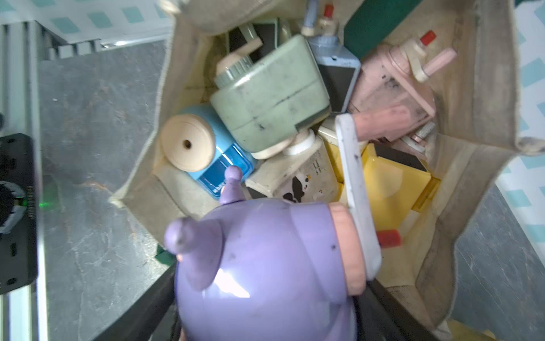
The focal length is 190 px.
> the sage green sharpener, width
78mm
> Let me know the depth of the sage green sharpener.
138mm
